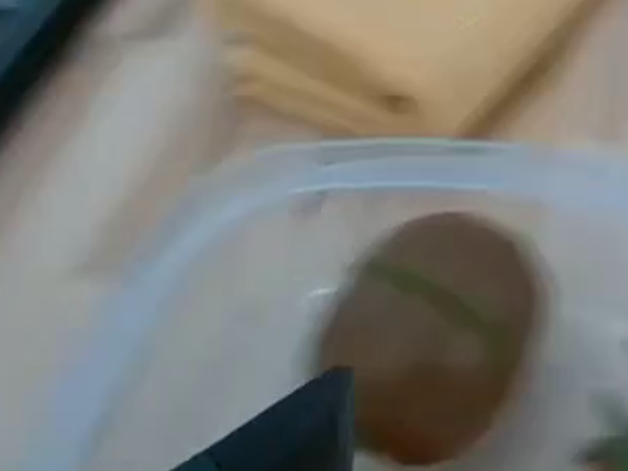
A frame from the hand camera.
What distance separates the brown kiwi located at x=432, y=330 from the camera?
~146mm
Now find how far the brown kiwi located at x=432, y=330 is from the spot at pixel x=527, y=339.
~25mm
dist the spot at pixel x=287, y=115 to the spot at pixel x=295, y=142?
~15mm
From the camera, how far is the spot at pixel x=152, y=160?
~279mm
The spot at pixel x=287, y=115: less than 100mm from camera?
Nope
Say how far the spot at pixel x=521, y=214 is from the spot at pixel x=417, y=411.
~94mm
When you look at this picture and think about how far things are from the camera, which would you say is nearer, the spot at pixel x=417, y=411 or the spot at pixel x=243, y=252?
The spot at pixel x=417, y=411
